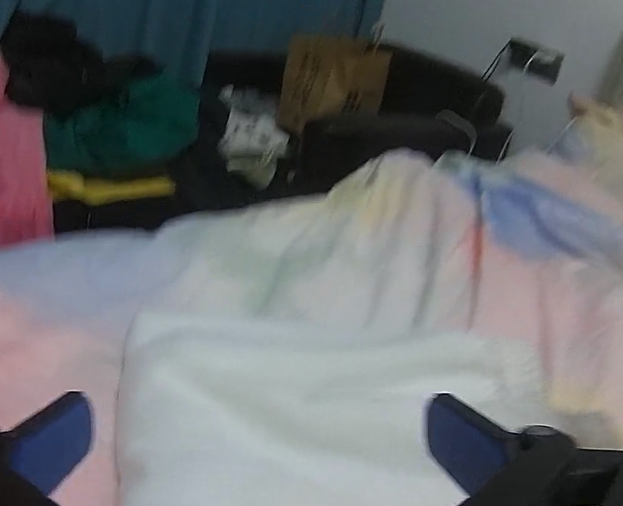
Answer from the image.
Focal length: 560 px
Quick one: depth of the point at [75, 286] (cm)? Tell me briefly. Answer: Somewhere near 49 centimetres.
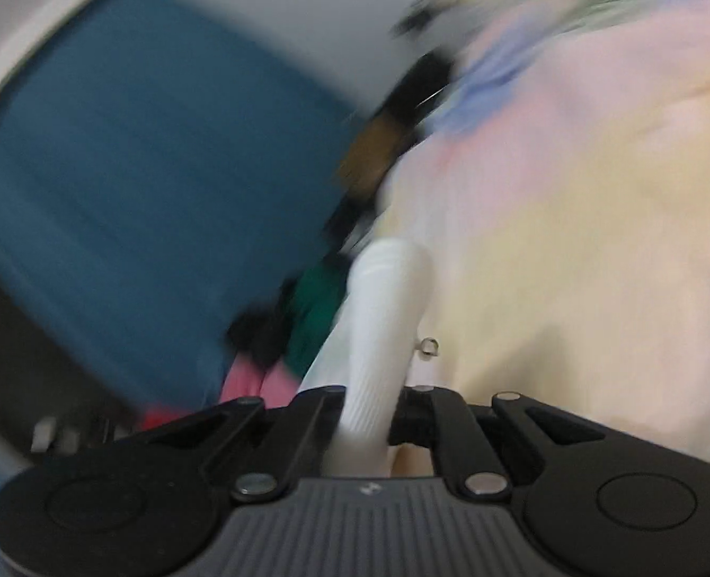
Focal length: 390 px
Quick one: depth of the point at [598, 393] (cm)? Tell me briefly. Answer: Somewhere near 18 centimetres.
